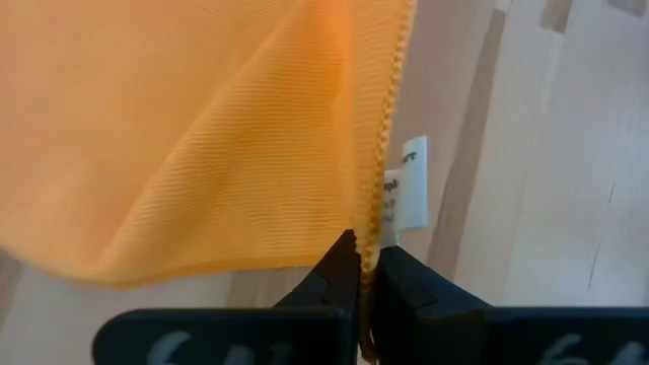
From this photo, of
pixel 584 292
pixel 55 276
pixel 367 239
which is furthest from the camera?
pixel 584 292

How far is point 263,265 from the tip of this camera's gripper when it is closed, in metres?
0.061

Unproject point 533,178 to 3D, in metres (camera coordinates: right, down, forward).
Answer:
(0.109, -0.004, 0.172)

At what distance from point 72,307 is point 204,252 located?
63 mm

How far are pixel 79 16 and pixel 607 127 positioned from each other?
0.916 feet

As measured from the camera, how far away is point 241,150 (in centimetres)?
15.1

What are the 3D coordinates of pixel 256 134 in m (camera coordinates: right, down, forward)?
(-0.033, -0.024, 0.153)

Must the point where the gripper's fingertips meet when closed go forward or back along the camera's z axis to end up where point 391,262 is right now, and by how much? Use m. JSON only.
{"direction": "back", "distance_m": 0.031}

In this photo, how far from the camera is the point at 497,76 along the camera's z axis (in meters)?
0.175

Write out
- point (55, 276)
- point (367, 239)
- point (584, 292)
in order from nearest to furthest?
point (367, 239) < point (55, 276) < point (584, 292)

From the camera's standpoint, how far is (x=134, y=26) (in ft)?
0.518

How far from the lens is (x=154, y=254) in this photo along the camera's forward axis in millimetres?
143

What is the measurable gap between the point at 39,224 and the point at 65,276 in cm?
2.6

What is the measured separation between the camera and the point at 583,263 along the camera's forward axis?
17.1 cm

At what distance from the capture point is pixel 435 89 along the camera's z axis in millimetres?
171

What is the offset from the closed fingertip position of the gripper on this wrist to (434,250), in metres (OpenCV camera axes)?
(0.043, 0.013, 0.054)

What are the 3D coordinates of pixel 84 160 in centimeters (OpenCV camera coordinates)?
(-11.2, -1.2, 14.9)

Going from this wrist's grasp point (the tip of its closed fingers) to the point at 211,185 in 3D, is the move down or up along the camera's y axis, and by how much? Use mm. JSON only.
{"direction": "up", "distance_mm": 19}

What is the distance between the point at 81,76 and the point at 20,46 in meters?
0.030

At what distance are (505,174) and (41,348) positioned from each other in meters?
0.233

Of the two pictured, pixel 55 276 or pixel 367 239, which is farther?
pixel 55 276

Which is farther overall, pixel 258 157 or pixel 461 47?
pixel 461 47

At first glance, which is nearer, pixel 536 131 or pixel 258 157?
pixel 258 157

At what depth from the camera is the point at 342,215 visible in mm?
155

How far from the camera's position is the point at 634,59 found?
0.604ft

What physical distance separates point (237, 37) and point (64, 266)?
0.129 m

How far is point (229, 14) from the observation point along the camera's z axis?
0.531 ft
